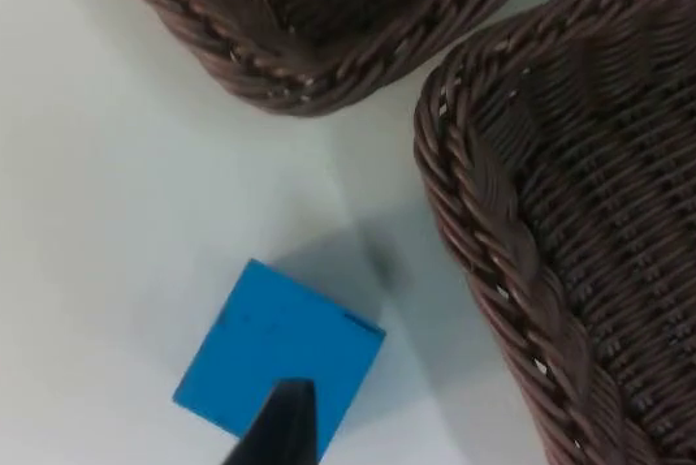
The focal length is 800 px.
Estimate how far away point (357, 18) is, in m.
0.29
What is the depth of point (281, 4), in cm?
29.0
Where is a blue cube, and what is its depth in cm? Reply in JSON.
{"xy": [277, 330], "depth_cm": 24.4}
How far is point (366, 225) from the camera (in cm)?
29.7
